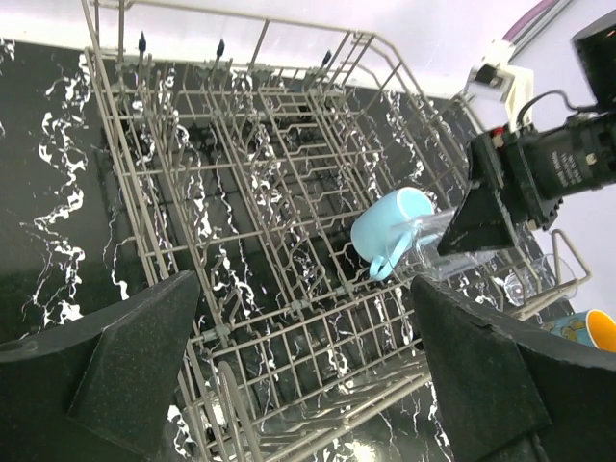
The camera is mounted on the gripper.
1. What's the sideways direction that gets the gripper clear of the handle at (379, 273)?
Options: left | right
left
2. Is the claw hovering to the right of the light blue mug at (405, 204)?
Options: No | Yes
No
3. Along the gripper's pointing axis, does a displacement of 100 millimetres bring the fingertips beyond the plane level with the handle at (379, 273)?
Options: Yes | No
No
